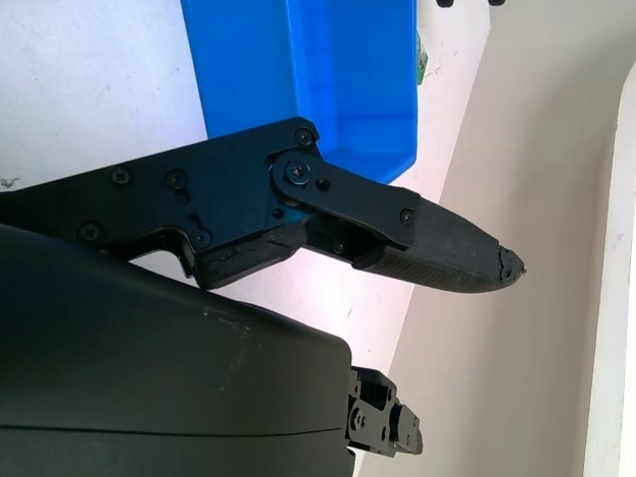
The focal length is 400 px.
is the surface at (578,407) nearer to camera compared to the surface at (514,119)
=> yes
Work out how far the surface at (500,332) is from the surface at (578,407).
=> 12.0 centimeters
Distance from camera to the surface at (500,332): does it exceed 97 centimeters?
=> no
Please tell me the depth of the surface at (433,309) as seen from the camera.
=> 55.8 centimeters
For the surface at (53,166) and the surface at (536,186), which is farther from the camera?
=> the surface at (536,186)
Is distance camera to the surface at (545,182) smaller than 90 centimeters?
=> yes
